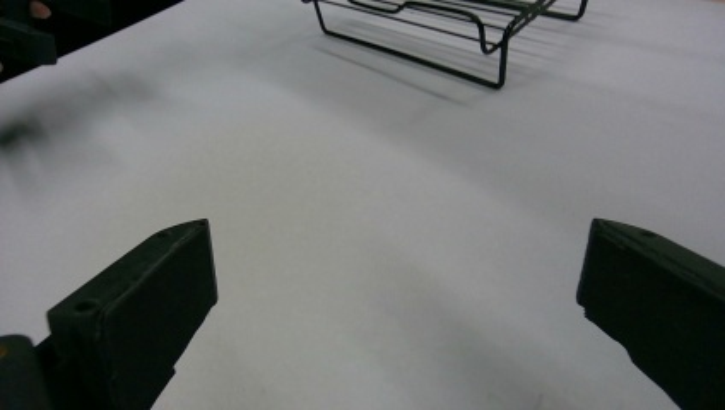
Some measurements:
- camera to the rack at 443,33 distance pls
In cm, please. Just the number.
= 32.1
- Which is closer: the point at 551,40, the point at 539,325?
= point at 539,325
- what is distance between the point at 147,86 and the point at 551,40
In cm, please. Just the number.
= 36.9
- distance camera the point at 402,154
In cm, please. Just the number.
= 23.1
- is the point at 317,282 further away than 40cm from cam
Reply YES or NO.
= NO.
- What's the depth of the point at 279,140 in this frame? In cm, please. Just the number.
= 26.6
